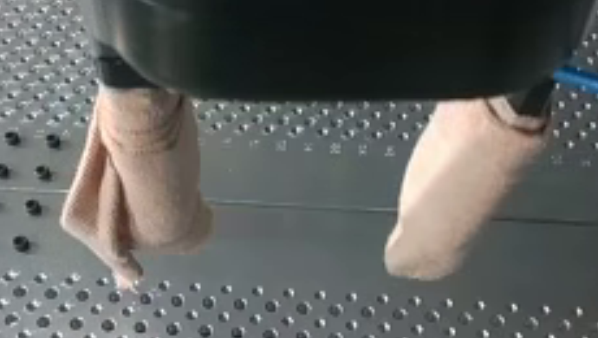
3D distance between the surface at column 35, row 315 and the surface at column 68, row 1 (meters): 0.313
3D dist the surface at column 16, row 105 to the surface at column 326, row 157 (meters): 0.244
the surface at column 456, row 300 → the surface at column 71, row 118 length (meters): 0.314
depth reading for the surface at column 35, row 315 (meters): 0.490
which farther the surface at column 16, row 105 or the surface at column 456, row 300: surface at column 16, row 105
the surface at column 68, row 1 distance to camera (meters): 0.688
